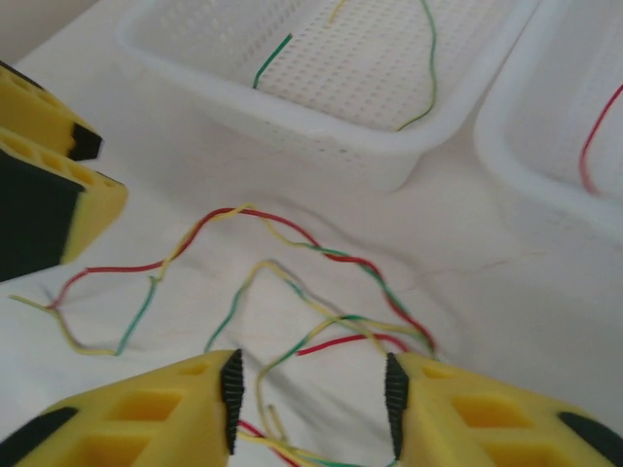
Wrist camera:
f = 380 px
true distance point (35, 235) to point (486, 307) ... 24.3 cm
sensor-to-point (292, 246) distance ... 29.0 cm
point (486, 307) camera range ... 24.5 cm
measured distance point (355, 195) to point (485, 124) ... 12.9 cm
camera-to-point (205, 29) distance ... 32.8 cm
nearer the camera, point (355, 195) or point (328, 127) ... Point (328, 127)
